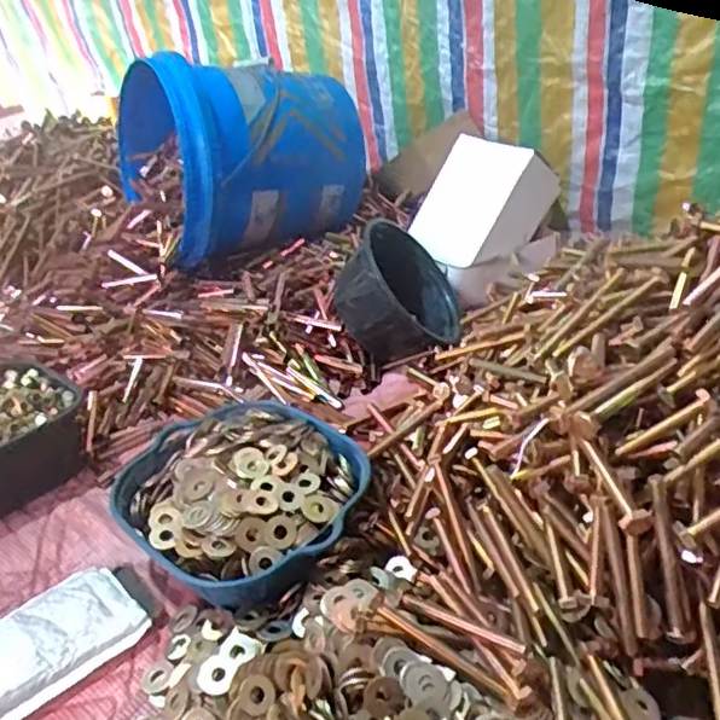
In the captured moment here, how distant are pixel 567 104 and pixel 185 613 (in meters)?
0.867

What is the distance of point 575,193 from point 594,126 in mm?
116

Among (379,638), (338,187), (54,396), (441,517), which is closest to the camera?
(379,638)

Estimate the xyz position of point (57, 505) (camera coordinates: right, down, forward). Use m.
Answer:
(-0.283, 0.136, 0.652)

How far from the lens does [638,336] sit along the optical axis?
526 millimetres

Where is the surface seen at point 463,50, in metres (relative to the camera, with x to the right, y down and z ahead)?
(0.160, -0.479, 1.076)

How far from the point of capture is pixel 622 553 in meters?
0.435

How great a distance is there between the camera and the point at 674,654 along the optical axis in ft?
1.435

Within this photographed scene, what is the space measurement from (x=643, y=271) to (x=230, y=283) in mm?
556

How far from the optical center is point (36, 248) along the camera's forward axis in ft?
3.555

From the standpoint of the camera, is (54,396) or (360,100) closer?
(54,396)

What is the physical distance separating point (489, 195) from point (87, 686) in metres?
0.684

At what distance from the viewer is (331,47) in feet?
4.157

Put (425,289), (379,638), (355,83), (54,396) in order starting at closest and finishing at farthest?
(379,638) < (54,396) < (425,289) < (355,83)

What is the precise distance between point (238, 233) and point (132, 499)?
461 mm

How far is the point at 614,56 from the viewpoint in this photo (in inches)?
36.66

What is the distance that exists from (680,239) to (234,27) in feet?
3.739

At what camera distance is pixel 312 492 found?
556 mm

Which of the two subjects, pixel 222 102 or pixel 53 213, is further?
pixel 53 213

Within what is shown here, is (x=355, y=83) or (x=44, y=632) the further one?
(x=355, y=83)

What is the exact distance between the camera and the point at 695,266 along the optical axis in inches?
20.92

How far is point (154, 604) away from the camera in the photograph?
0.550m

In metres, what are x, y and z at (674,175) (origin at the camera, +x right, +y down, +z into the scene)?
(0.439, -0.257, 0.973)
